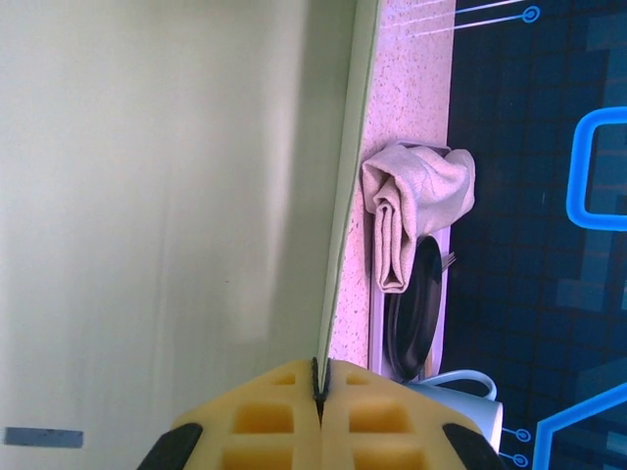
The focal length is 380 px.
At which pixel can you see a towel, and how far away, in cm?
(407, 211), 27.3 cm

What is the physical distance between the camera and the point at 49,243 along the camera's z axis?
119 mm

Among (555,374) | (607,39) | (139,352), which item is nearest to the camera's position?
(139,352)

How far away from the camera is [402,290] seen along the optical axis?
0.977ft

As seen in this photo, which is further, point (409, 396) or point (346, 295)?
point (346, 295)

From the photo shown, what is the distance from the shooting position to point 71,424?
0.13 metres

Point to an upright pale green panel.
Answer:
(167,196)

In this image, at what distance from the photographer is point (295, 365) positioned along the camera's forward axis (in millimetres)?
85

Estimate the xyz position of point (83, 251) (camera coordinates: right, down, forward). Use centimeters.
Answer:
(-7.7, 0.4, 12.7)

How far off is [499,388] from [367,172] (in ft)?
1.29

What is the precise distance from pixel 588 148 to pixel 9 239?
1.690 ft

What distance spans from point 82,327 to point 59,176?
0.05 m

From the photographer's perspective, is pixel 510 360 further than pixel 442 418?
Yes

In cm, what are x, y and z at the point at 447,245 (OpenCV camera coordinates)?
(17.3, 0.8, 50.3)

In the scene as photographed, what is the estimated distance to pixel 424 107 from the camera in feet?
1.35

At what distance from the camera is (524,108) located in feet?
1.48

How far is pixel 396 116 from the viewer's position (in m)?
0.35

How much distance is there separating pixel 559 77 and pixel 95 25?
0.48 metres

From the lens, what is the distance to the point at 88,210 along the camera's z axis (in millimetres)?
127
